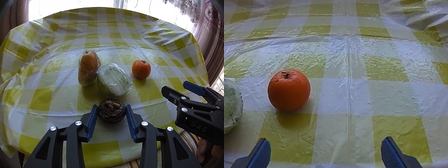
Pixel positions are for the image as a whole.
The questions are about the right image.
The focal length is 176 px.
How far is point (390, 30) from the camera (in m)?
0.319
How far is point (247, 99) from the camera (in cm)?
20.0
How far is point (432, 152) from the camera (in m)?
0.142
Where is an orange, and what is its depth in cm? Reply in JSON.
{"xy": [288, 90], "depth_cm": 16.6}
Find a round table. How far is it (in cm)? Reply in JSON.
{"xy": [384, 78], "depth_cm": 21.7}
